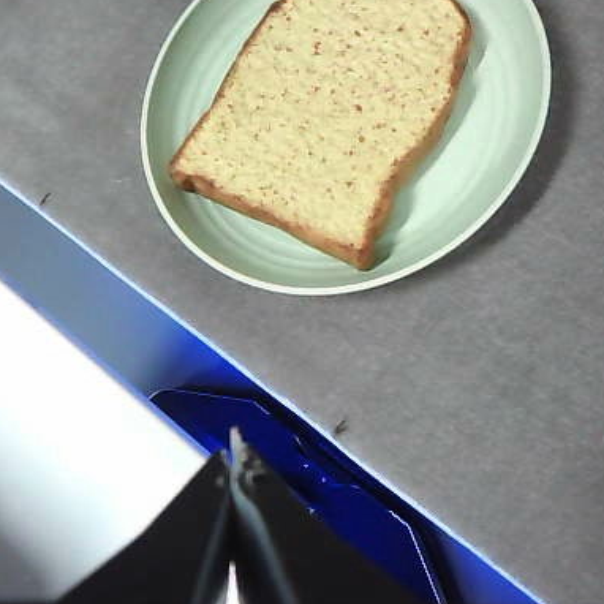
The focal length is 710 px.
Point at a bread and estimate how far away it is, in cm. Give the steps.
Location: (337, 94)
Edges: (240, 52), (429, 151)
Size in pixels = √((429 − 240)² + (151 − 52)²) = 213 px
Real size ≈ 11.2 cm
Depth = focal length × real size / size in pixels = 710 × 11.2 / 213 = 37.3 cm
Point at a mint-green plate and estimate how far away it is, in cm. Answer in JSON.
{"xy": [478, 165], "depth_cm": 33.9}
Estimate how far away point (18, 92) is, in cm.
44.2
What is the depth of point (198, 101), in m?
0.394
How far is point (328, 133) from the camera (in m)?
0.348
